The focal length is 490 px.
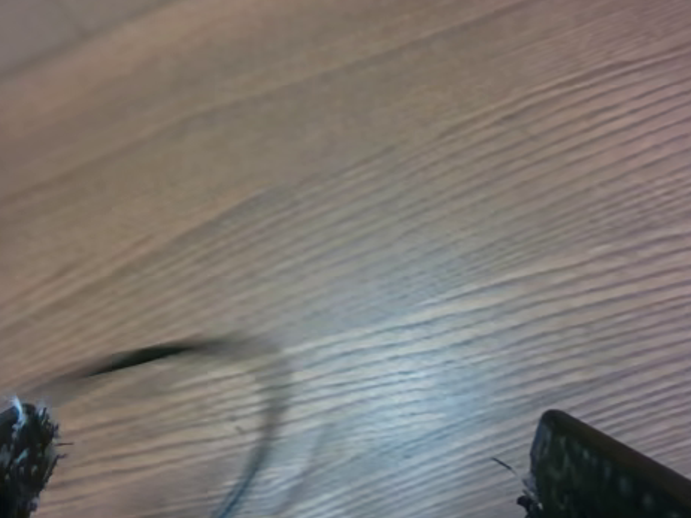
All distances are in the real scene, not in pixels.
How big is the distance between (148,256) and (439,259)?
8.37 inches

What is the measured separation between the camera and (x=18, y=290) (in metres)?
0.36

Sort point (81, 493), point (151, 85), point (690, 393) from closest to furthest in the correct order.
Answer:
1. point (690, 393)
2. point (81, 493)
3. point (151, 85)

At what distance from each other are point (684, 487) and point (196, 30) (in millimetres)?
482

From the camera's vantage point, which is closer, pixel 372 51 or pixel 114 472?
pixel 114 472

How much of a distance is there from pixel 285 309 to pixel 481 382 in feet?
0.42

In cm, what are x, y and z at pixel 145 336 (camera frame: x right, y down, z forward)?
(-14.2, 5.5, 33.1)

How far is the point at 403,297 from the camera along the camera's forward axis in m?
0.32

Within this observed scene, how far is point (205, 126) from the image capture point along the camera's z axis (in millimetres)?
395

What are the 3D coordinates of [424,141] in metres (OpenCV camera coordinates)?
(0.056, -0.085, 0.357)

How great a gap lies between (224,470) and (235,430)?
0.02 meters

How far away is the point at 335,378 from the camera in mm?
302

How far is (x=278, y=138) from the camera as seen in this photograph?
1.241 ft

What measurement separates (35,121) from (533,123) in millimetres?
435

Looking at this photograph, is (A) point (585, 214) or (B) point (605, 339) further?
(A) point (585, 214)

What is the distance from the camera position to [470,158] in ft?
1.13

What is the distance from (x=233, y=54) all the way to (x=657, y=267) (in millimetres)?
358

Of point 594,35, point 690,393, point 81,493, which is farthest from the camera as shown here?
point 594,35

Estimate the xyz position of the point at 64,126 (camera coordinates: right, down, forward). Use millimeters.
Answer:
(-259, -123, 422)

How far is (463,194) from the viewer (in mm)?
336

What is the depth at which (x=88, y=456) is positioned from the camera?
30.4cm

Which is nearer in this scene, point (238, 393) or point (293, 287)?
point (238, 393)

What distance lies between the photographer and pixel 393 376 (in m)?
0.30
